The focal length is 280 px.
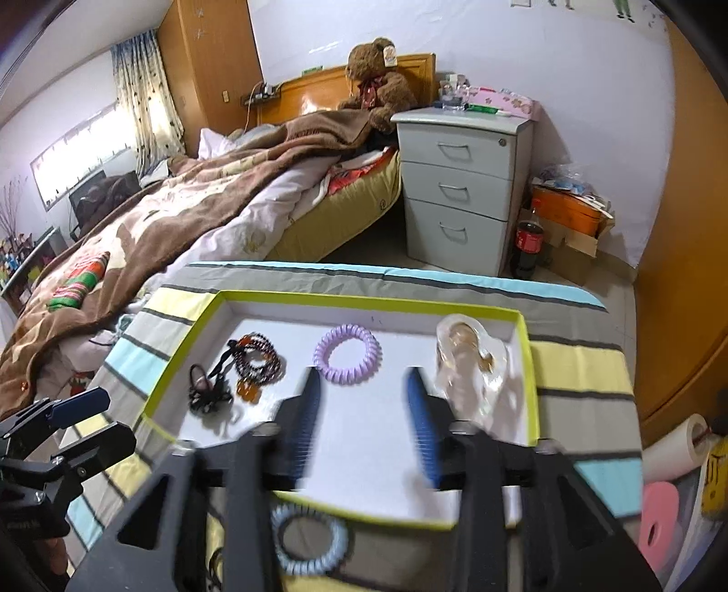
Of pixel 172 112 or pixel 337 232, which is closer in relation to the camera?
pixel 337 232

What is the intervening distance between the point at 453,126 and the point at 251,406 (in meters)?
0.84

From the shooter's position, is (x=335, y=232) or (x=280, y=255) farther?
(x=335, y=232)

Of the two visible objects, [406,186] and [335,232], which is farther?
[406,186]

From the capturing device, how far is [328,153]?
0.82 m

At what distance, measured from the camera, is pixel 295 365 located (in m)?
0.22

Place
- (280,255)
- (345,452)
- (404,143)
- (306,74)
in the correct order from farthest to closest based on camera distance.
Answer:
1. (306,74)
2. (404,143)
3. (280,255)
4. (345,452)

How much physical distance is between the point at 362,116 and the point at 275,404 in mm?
1084

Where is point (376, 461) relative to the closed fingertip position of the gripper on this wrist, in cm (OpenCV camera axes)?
(0.8, 6.4, 3.1)

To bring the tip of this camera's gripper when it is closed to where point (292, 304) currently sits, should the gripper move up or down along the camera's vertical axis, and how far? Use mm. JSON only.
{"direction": "up", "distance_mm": 38}

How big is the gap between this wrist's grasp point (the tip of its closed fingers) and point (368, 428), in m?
0.07

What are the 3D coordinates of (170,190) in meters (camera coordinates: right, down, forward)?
(-0.992, -0.597, 1.113)

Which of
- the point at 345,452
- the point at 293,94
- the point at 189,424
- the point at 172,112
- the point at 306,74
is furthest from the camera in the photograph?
the point at 172,112

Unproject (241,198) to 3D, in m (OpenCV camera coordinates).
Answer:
(-0.348, -0.309, 0.715)

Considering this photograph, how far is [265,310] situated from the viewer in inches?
10.27

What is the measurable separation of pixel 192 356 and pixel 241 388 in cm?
6.7

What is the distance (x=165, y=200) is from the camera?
3.238 ft

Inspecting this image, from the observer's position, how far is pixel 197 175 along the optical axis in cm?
115.6

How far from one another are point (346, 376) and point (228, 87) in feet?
7.48

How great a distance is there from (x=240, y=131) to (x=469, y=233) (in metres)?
1.78

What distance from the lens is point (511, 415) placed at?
0.547 ft

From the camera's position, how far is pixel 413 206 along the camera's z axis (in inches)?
37.81

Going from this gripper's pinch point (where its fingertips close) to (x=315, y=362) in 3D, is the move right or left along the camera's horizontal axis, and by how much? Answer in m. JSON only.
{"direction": "left", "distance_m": 0.038}

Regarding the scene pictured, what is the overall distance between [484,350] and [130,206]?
198.4 centimetres

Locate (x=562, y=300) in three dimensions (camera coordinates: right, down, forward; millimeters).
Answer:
(202, -6, 231)

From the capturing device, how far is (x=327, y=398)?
0.652 feet

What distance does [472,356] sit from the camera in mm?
172
